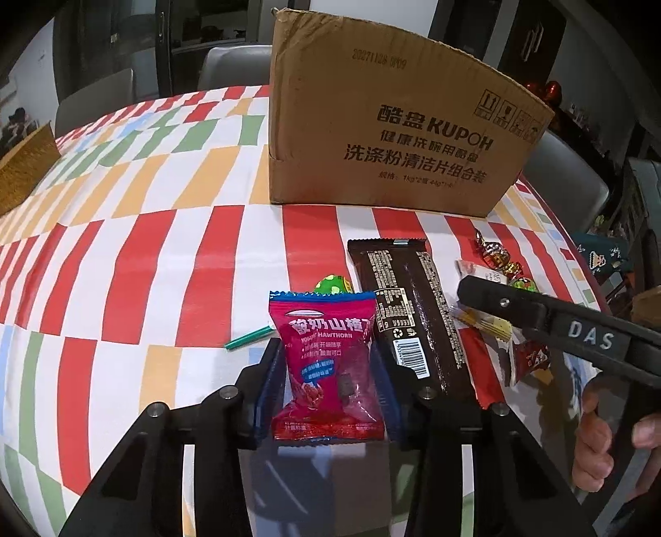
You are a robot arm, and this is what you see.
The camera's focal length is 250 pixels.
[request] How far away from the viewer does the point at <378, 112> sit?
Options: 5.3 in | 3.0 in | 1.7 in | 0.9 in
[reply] 5.3 in
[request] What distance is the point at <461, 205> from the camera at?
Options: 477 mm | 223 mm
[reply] 223 mm
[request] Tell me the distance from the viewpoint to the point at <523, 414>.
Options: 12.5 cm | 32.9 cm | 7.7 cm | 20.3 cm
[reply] 12.5 cm
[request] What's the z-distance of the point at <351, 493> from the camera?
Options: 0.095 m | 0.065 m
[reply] 0.095 m
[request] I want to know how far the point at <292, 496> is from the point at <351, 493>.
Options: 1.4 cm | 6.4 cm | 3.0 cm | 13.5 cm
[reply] 3.0 cm
